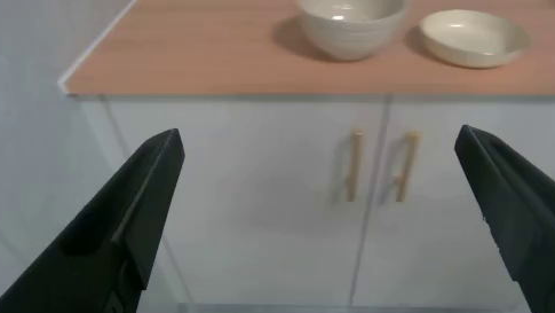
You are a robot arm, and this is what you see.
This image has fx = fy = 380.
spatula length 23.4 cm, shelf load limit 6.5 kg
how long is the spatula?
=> The spatula is 23.4 cm long.
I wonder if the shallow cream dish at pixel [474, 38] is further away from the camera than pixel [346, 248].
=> no
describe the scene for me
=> The camera faces a white cabinet with two gold-coloured handles, below a wood-toned countertop. A deep pale bowl and a shallow cream dish sit on the counter near the top of the frame. Dark gripper fingers come in from the left and right sides, with nothing held between them.
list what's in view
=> A deep whitish bowl, a shallow cream dish, a wood-toned countertop, white cabinet doors with gold-coloured handles, and two dark gripper fingers.
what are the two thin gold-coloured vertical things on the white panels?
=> They look like the handles of the cabinet doors.
